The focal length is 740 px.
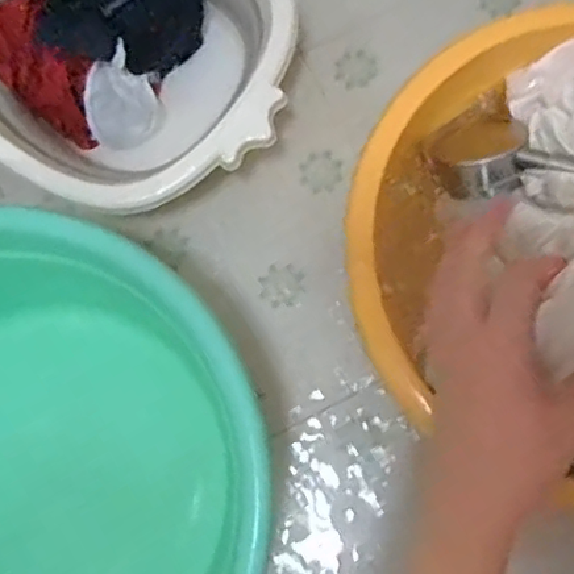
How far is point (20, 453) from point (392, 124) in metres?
0.42

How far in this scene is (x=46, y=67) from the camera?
63.2 cm

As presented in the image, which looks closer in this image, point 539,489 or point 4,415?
point 539,489

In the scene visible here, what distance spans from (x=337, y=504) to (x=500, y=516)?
27.7 cm

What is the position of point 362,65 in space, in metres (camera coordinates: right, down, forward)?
(0.070, -0.206, 0.678)

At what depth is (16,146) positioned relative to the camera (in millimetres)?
599

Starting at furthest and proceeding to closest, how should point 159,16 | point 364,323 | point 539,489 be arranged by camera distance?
point 159,16
point 364,323
point 539,489

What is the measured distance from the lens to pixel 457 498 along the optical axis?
33.6cm

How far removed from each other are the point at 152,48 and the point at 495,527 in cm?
48.4

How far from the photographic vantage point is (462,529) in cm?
33.1

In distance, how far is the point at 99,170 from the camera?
0.60 m

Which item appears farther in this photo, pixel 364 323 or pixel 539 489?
pixel 364 323

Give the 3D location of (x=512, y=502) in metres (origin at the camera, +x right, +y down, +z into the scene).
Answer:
(0.104, 0.099, 0.336)

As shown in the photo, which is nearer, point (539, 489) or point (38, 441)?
point (539, 489)

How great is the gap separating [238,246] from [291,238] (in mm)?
48

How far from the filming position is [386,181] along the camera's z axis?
0.52 m

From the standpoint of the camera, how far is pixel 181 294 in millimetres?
497

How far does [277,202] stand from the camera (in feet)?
2.15

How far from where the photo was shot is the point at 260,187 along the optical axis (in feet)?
2.17

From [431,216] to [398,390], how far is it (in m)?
0.14

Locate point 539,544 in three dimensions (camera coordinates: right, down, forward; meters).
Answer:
(0.214, 0.218, 0.617)

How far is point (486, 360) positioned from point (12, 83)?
0.48 m

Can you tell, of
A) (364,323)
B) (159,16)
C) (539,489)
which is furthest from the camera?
(159,16)
